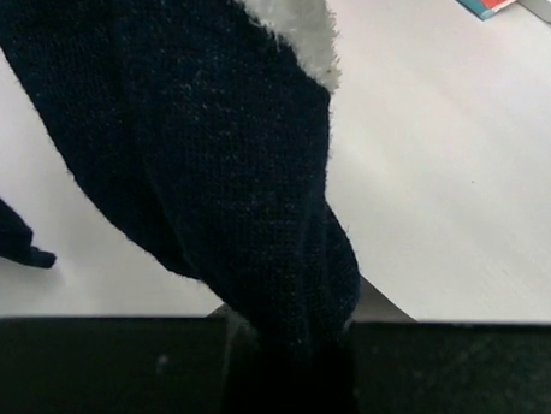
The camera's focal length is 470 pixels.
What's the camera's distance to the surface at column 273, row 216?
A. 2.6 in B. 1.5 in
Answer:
A
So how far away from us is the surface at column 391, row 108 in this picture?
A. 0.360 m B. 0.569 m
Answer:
A
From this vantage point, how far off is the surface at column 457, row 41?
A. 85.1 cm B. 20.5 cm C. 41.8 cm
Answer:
C
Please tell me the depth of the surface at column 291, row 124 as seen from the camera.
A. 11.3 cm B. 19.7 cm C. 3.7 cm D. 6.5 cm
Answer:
D
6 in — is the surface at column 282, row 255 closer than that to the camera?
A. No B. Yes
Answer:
B
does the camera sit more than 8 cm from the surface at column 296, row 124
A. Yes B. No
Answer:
B
